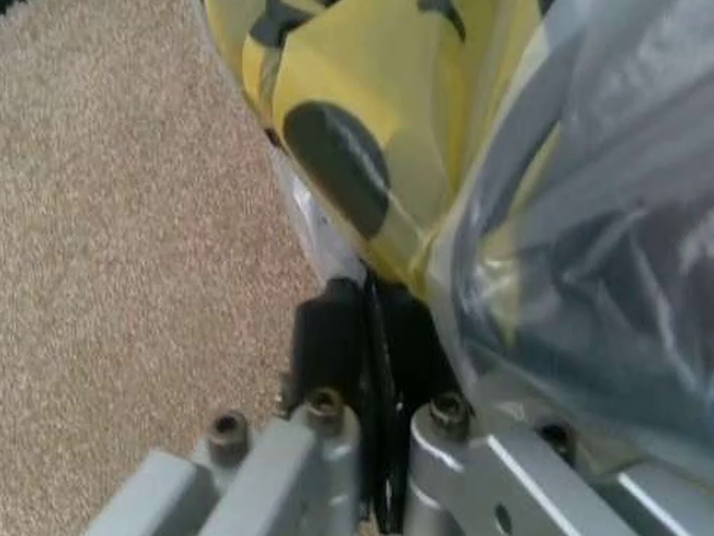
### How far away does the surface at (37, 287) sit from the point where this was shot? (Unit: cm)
33.7 centimeters

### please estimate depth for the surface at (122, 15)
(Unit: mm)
388 millimeters

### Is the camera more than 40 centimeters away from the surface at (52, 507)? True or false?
false

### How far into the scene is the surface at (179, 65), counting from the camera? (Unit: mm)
377 millimeters

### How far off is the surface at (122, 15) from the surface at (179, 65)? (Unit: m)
0.065 meters

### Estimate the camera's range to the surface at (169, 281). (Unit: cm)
33.9 centimeters

